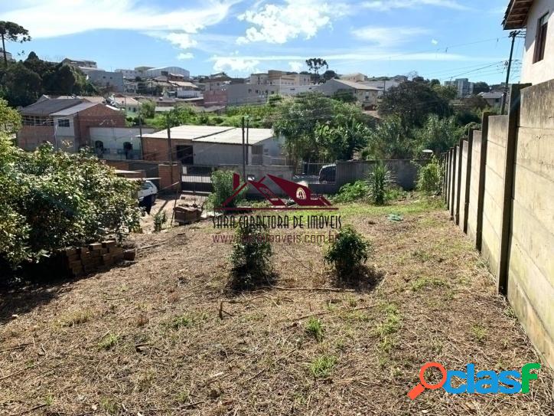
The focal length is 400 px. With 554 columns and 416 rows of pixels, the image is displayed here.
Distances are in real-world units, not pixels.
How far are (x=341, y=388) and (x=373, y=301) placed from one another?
1.56 meters

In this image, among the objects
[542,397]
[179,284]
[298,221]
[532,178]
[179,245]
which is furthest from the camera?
[298,221]

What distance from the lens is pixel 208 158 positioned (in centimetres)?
2766

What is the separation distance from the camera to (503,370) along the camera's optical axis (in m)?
2.94

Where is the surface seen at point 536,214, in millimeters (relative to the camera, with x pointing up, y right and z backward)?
(-51, 1924, -2977)

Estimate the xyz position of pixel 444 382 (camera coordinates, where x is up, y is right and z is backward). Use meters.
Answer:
(-1.27, 1.22, -2.92)

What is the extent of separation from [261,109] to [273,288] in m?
39.8

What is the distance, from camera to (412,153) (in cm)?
2191

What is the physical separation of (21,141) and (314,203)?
31348 millimetres

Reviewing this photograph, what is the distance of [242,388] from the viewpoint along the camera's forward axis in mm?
3162

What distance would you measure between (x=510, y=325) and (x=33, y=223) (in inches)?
279

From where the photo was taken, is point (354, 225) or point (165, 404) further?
point (354, 225)

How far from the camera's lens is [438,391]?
284 cm

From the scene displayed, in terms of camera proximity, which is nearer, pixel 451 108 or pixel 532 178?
pixel 532 178

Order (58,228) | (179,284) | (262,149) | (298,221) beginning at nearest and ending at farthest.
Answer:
(179,284) → (58,228) → (298,221) → (262,149)

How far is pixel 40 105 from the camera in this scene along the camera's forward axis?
1462 inches

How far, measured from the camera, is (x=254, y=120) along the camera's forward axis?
134 feet

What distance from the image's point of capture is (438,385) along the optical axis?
2902 millimetres

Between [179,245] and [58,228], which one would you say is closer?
[58,228]

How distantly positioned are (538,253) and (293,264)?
12.2 feet

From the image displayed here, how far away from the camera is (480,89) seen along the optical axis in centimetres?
7119

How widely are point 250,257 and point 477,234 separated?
3.09m

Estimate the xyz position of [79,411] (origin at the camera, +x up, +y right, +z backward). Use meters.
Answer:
(-1.57, -1.53, -3.11)
